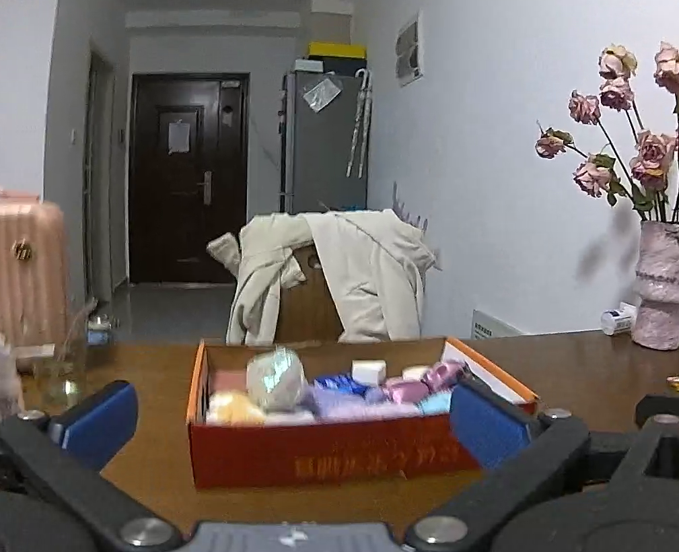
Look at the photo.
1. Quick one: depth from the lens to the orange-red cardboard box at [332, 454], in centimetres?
~41.0 centimetres
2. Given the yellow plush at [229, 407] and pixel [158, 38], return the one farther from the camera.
Pixel [158, 38]
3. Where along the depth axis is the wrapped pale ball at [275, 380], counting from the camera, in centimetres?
~46.1 centimetres
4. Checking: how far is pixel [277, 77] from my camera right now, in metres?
~4.601 metres
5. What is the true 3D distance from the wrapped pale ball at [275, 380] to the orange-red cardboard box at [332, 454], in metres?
~0.092 metres
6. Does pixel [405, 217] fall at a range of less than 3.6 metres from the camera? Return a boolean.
True
